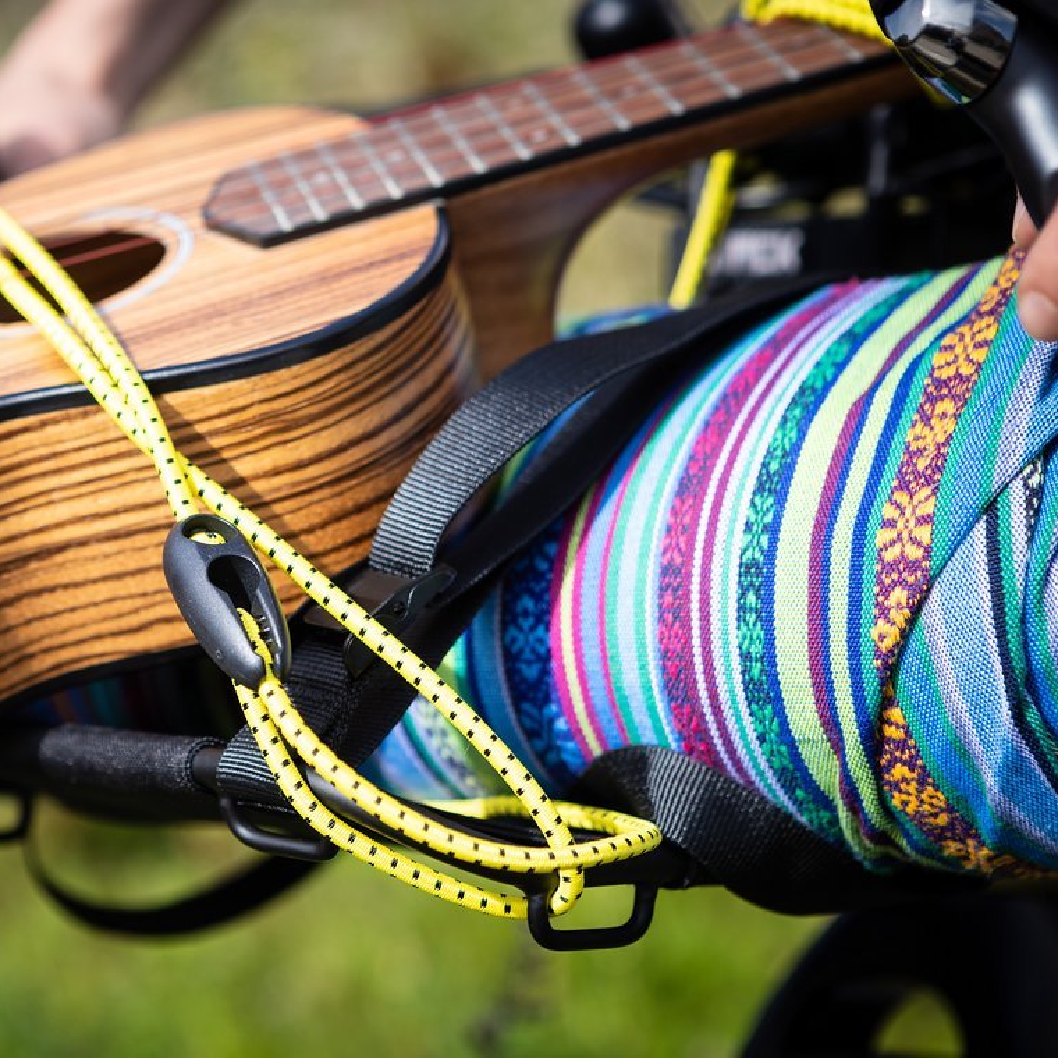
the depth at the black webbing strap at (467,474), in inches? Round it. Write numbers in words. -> twenty-two inches
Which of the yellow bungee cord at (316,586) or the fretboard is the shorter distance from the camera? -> the yellow bungee cord
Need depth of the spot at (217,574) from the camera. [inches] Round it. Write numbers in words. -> twenty-one inches
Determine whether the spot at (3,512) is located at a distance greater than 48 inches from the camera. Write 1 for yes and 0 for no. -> 0
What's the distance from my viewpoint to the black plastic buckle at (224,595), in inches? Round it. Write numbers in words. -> twenty-one inches
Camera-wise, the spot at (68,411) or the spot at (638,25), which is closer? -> the spot at (68,411)
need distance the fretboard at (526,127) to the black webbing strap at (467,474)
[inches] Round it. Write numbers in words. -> seven inches
